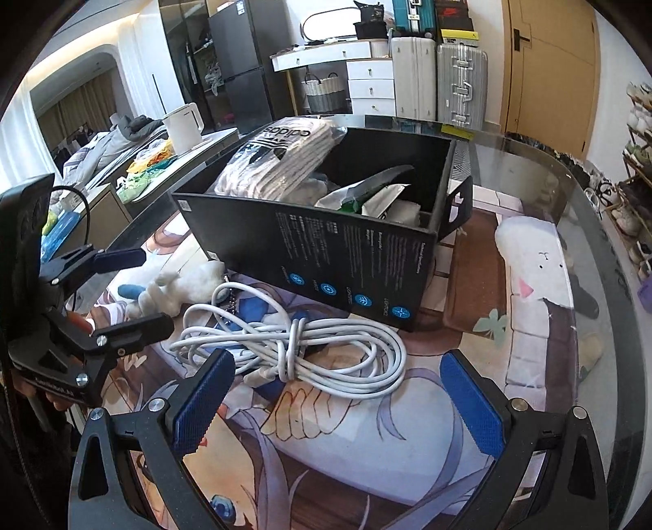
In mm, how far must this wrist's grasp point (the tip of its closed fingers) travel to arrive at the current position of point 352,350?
10

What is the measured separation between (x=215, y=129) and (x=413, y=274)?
3.084 meters

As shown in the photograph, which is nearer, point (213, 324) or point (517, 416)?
point (517, 416)

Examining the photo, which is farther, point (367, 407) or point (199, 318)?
point (199, 318)

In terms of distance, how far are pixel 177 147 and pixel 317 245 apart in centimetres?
116.6

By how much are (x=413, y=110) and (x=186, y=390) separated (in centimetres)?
193.1

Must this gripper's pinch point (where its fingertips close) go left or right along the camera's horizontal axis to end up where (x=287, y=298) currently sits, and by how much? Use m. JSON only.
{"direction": "left", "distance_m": 0.035}

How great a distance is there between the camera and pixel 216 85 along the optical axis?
1.718m

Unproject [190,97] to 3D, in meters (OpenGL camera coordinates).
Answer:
(-1.682, 2.101, -1.869)

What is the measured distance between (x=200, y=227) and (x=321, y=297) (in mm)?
100

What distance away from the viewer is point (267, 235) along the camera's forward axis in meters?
0.128

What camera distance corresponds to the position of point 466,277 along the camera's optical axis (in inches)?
6.23

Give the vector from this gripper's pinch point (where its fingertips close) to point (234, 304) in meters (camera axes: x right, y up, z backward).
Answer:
(-0.075, 0.021, -0.037)

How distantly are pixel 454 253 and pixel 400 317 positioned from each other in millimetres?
80

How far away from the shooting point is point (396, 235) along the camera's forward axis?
0.297 feet

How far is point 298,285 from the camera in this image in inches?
6.08

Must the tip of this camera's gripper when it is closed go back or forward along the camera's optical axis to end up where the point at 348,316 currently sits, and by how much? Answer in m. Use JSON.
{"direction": "forward", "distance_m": 0.022}

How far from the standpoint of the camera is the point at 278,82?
5.314 feet

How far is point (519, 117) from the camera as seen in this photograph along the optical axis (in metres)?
1.340

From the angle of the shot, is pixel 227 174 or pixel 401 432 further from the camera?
pixel 227 174

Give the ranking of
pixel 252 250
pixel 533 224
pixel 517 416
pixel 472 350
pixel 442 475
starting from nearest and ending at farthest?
pixel 517 416
pixel 442 475
pixel 472 350
pixel 252 250
pixel 533 224

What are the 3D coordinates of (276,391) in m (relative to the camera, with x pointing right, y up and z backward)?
(-0.034, -0.060, -0.125)

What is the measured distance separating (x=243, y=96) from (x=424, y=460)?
2596mm

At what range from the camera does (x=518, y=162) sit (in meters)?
0.292

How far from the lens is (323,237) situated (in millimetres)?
110

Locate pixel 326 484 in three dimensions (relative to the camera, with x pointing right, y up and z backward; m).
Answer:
(-0.006, -0.097, -0.091)

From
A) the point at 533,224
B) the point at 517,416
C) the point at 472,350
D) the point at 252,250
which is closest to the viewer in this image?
the point at 517,416
